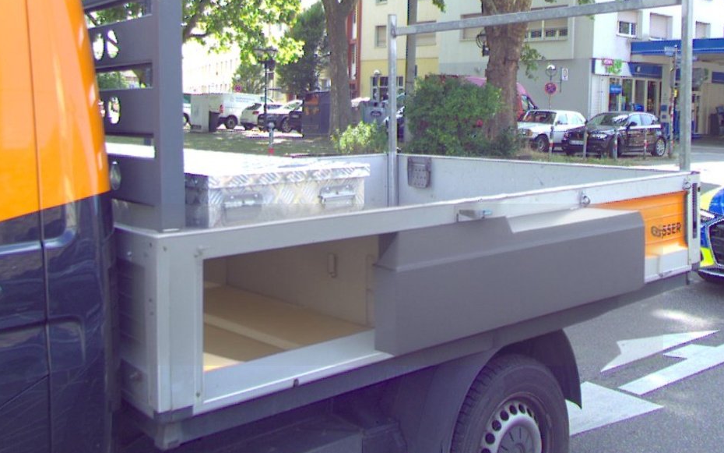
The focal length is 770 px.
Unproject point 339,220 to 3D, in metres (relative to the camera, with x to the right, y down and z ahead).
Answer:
(-0.14, -0.04, 4.63)

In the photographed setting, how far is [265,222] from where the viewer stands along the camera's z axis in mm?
4287

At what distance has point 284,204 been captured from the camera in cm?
437

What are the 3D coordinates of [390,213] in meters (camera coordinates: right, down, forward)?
(0.17, -0.08, 4.90)

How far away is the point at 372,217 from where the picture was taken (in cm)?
473

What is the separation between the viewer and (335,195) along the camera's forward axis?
4.61 meters

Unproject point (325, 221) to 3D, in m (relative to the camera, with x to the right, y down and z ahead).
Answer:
(-0.22, -0.03, 4.55)

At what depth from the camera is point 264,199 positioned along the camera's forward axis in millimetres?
4284

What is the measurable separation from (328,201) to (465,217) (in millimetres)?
812

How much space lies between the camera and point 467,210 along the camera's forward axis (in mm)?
4482

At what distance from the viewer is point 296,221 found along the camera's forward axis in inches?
174

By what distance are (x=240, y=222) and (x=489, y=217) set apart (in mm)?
1375

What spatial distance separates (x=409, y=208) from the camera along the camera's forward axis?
16.0ft

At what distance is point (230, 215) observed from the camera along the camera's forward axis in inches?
164
